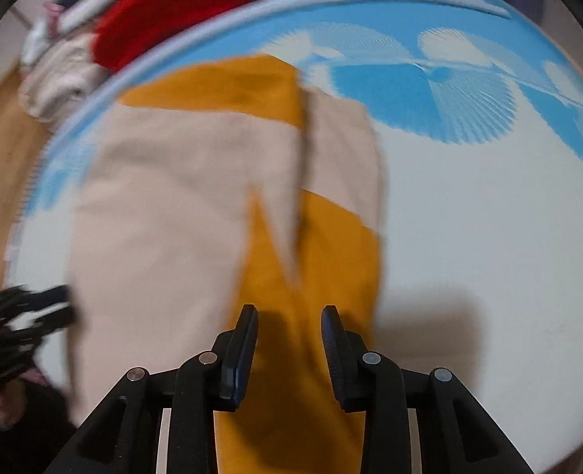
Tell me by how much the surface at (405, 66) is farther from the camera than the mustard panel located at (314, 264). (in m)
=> 0.083 m
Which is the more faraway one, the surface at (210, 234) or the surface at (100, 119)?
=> The surface at (100, 119)
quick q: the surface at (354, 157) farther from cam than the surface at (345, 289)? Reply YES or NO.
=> YES
